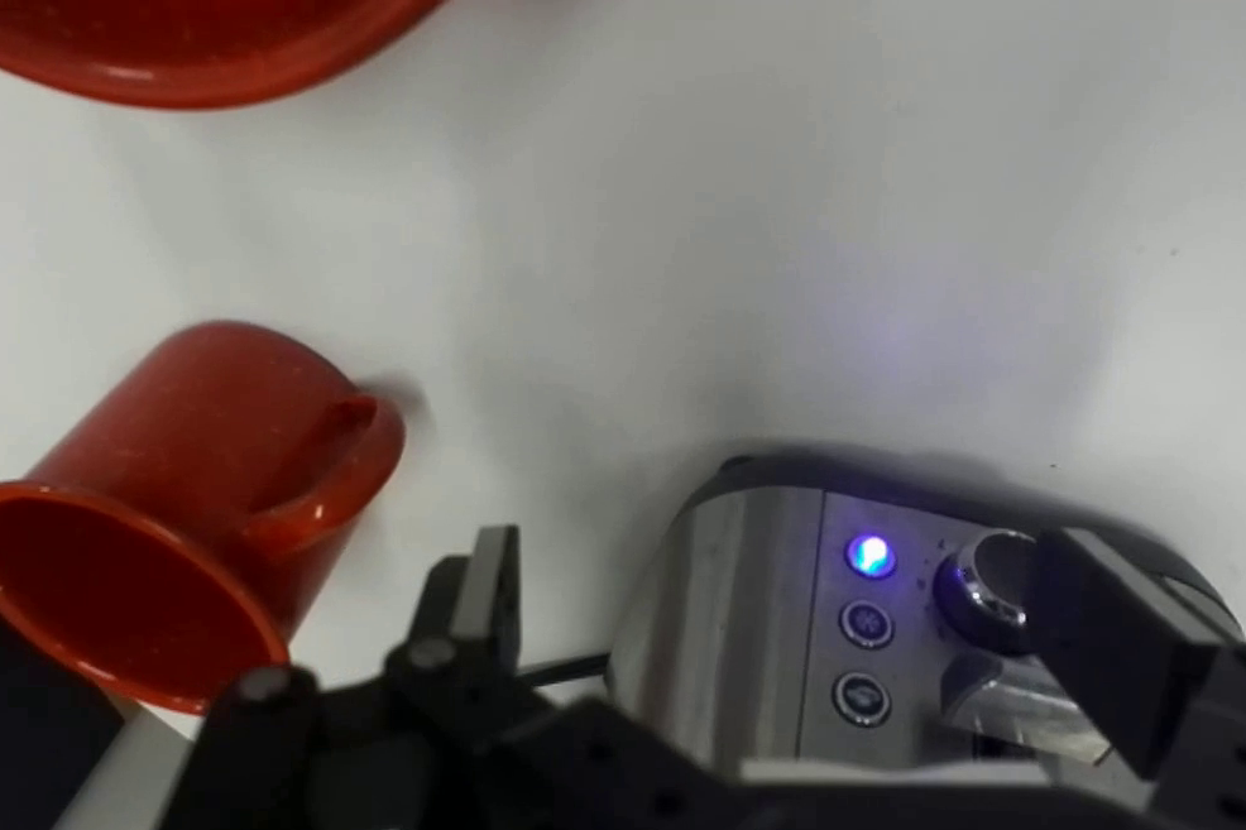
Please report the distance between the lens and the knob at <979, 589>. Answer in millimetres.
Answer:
188 millimetres
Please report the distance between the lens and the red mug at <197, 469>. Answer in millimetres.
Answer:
224 millimetres
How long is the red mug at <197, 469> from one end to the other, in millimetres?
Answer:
112 millimetres
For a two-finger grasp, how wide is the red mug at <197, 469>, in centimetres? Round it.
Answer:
7 centimetres
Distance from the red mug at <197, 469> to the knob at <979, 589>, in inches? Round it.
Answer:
7 inches
